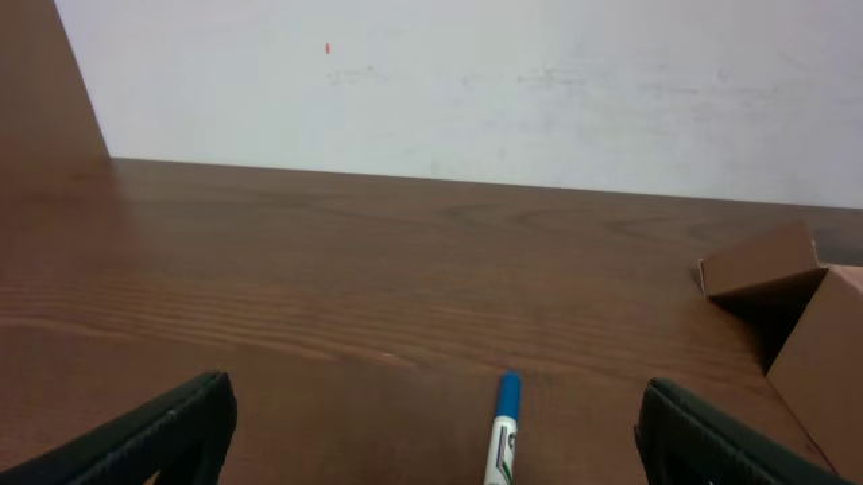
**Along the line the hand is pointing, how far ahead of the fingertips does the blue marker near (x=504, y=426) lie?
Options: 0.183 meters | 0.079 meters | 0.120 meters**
0.120 meters

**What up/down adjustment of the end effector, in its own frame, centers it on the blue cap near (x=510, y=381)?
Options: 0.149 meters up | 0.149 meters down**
0.149 meters down

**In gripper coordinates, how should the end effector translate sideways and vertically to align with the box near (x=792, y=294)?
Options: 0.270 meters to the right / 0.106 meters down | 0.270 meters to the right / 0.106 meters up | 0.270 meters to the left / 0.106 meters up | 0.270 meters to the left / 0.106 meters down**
0.270 meters to the right / 0.106 meters down

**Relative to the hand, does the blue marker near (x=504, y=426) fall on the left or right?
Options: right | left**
right

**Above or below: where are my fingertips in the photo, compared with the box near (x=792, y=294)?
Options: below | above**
below

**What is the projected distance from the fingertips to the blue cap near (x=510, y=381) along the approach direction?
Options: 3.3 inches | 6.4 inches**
6.4 inches

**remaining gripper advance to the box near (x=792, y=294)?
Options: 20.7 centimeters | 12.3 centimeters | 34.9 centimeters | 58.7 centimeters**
20.7 centimeters

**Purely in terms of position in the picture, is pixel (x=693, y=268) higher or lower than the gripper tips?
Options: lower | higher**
higher

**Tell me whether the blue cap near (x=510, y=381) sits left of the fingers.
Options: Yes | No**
No

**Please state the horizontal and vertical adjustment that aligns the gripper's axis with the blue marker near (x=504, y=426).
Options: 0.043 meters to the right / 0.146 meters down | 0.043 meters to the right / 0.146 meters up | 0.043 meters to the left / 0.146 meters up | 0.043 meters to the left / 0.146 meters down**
0.043 meters to the right / 0.146 meters down

